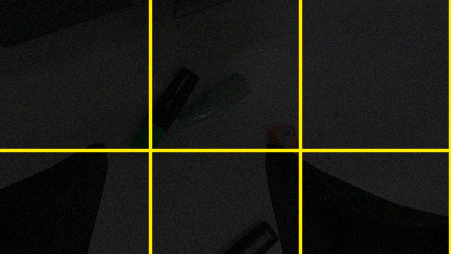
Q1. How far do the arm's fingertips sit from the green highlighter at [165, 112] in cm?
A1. 20.5 centimetres

